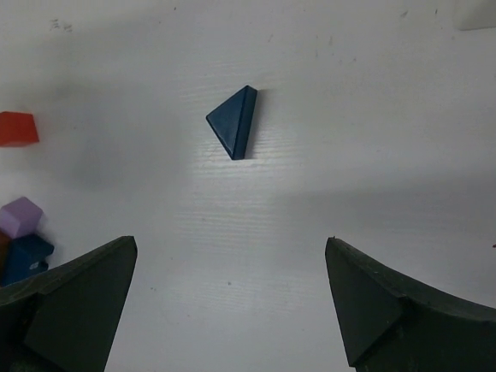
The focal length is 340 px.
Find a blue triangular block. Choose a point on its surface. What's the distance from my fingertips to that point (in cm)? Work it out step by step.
Where the fingertips would meet: pixel (228, 246), depth ≈ 14.9 cm
Blue triangular block: pixel (236, 120), depth ≈ 25.2 cm
Forward = object depth - fingertip depth = 25.2 - 14.9 = 10.3 cm
Right of the fingertips ≈ 0.2 cm
Down from the fingertips ≈ -8.1 cm
Total distance = √(forward² + right² + down²) = √(10.3² + 0.2² + (-8.1)²) = 13.1 cm
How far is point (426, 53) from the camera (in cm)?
23.4
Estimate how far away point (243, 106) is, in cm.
25.0
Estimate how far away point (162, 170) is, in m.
0.309
